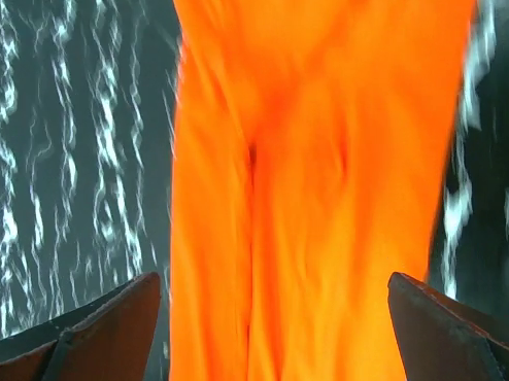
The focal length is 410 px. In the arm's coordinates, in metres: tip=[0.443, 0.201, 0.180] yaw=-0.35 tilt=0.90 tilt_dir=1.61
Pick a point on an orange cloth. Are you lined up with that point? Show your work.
Orange cloth: at (304, 238)
Going straight down, the gripper lands at: (368, 246)
Error right in the image ≈ -0.049 m
Error up in the image ≈ 0.004 m
Image right, in the arm's axes = (cos(yaw), sin(yaw)) = (cos(-0.35), sin(-0.35)) = (0.939, -0.343)
Image up, in the arm's axes = (-sin(yaw), cos(yaw)) = (0.343, 0.939)
Move = error right × image right + error up × image up = -0.049 × (0.939, -0.343) + 0.004 × (0.343, 0.939) = (-0.045, 0.021) m
Target = tip + move = (0.443, 0.201) + (-0.045, 0.021) = (0.398, 0.222) m
Length of the move = √((-0.045)² + 0.021²) = 0.050 m
Lined up (within 0.02 m)? 0.050 ≥ 0.02, so no
